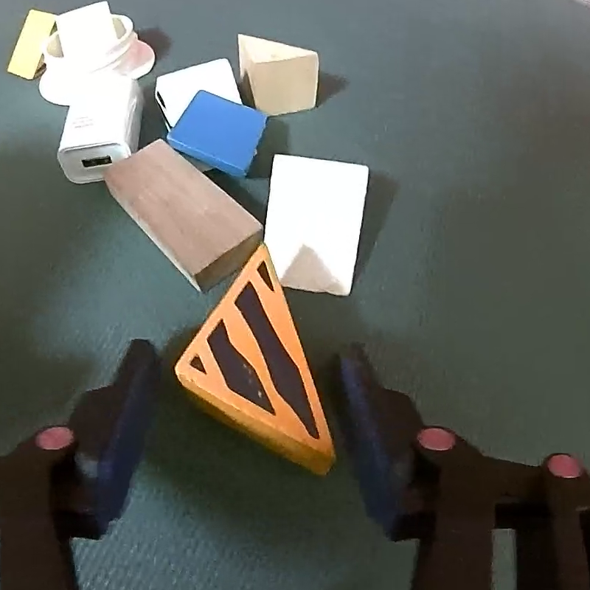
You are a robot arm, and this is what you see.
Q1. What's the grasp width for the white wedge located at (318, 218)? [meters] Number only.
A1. 0.03

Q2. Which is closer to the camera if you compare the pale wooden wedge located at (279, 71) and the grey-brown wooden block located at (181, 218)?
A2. grey-brown wooden block

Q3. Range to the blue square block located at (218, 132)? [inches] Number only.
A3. 6

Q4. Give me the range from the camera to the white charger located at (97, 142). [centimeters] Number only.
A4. 16

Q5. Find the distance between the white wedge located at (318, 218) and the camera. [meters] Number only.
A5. 0.14

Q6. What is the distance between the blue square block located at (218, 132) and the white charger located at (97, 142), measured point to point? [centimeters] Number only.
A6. 5

